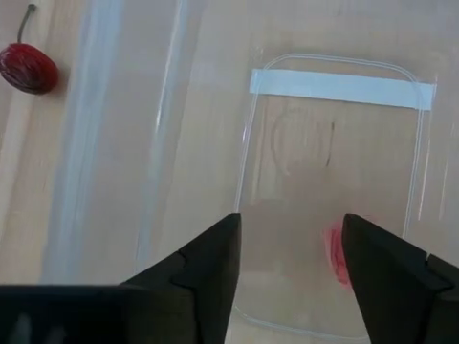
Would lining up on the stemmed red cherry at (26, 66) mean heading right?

No

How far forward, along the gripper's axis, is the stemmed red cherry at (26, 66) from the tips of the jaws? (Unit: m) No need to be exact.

Approx. 0.05m.

